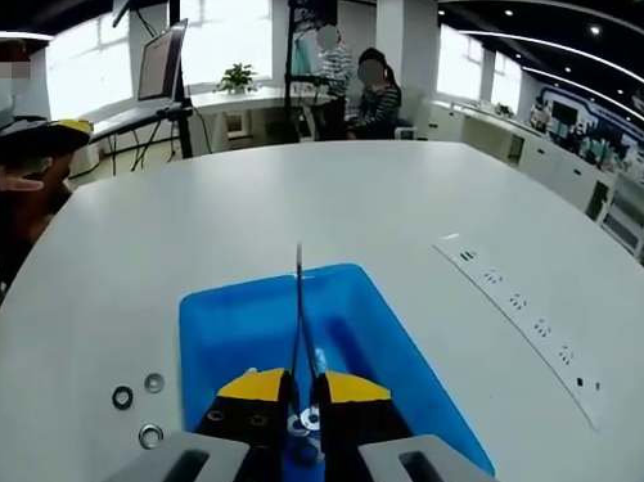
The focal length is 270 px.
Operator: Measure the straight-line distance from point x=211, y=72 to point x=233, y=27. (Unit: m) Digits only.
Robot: 0.785
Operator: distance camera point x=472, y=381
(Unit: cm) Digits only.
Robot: 16.1
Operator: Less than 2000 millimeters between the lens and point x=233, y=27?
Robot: No.
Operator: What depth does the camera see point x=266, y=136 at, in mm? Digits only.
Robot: 2529
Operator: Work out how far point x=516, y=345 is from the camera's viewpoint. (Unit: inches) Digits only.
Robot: 7.2
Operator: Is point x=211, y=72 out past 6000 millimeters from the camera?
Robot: No.
